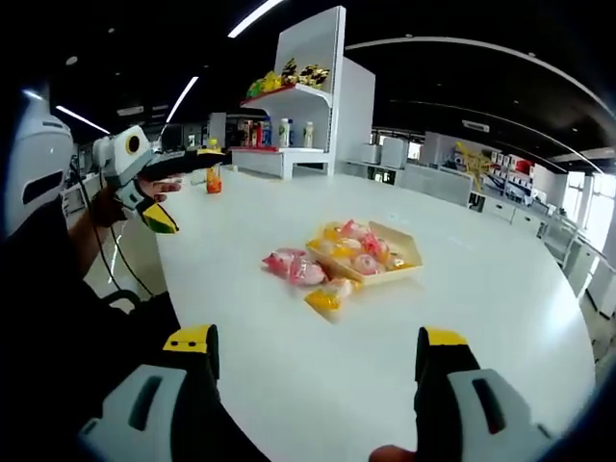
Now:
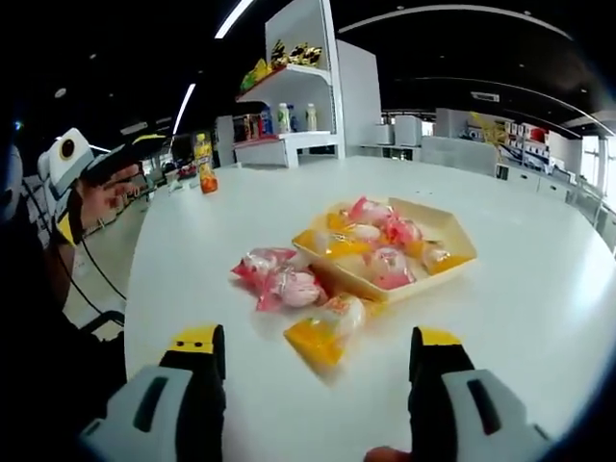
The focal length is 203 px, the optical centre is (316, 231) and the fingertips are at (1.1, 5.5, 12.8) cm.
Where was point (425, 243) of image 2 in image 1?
[390, 254]
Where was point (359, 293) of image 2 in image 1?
[348, 277]
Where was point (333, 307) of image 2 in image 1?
[334, 283]
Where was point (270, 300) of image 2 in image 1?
[295, 280]
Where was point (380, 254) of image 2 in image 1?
[360, 257]
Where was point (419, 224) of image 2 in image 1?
[387, 242]
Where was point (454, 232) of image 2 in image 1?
[411, 249]
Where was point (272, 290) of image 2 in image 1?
[297, 273]
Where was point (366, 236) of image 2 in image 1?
[352, 246]
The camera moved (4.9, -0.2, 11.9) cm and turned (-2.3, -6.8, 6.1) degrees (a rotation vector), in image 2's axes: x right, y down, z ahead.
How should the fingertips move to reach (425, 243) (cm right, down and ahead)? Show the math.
Match in image 1: (390, 254)
Lens distortion: small
Corrected for the turn = (390, 254) rotated by (2.3, 6.8, -6.1) degrees = (420, 237)
Parallax in y = 237 - 243 = -6 px, too small to triangulate
Depth ≈ 19.8 cm
Right of the camera ≈ 11.8 cm
Down from the camera ≈ 1.3 cm
From the fingertips = (right, down, depth) - fingertips = (11.8, 1.3, 19.8) - (1.1, 5.5, 12.8) = (10.7, -4.2, 7.0) cm
Between the fingers? no
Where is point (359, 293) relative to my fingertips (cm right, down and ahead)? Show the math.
Match in image 1: (348, 277)
Lens distortion: too large to triangulate
Depth ≈ 15.4 cm
Right of the camera ≈ 3.4 cm
Down from the camera ≈ 5.0 cm
From the fingertips = (right, down, depth) - fingertips = (3.4, 5.0, 15.4) - (1.1, 5.5, 12.8) = (2.3, -0.5, 2.6) cm
Between the fingers? no
